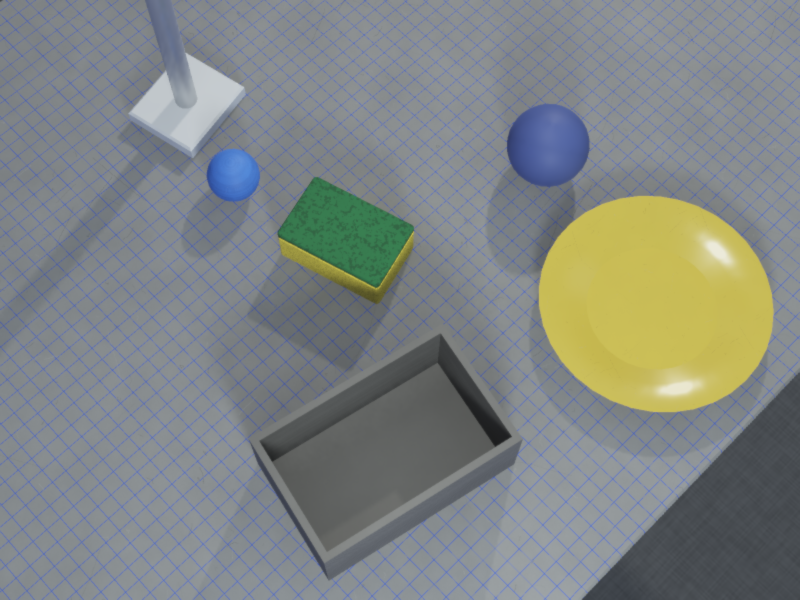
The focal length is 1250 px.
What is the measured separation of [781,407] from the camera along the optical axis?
5.872ft

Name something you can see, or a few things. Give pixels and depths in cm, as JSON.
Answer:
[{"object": "ball", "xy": [548, 145], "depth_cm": 98.0}, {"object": "plate", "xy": [656, 304], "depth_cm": 99.1}]

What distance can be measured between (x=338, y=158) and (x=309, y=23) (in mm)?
137

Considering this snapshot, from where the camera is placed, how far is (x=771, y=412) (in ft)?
5.862

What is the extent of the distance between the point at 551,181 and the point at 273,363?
0.264 metres

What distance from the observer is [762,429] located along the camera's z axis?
1.777 meters

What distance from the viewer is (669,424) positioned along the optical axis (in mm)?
958

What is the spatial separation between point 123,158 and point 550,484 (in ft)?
1.447

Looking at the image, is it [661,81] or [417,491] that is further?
[661,81]

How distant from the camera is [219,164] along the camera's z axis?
99.5cm

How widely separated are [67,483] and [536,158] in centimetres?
43.7

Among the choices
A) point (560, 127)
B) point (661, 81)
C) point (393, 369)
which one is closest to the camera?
point (393, 369)

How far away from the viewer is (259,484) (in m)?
0.938

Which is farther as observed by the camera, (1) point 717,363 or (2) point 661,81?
(2) point 661,81

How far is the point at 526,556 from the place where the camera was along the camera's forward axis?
0.918 m

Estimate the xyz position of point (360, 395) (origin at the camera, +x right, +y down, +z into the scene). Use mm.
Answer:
(-29, 71, 929)

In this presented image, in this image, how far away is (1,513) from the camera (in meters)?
0.928

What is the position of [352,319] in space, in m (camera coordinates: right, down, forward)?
(-0.038, 0.015, 0.989)
